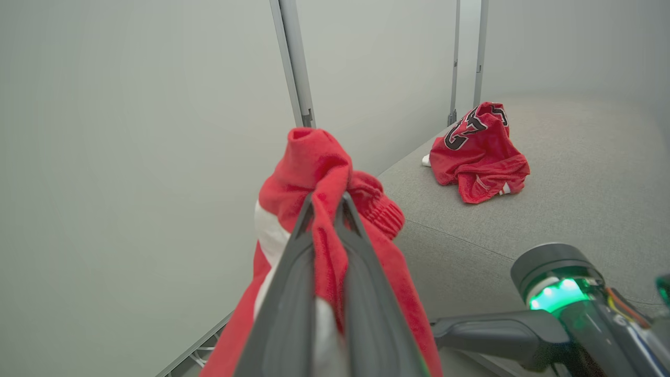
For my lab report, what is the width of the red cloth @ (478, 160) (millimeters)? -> roughly 147 mm
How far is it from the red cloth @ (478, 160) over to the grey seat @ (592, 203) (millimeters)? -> roughly 184 mm
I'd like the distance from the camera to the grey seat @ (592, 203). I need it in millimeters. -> roughly 396 mm
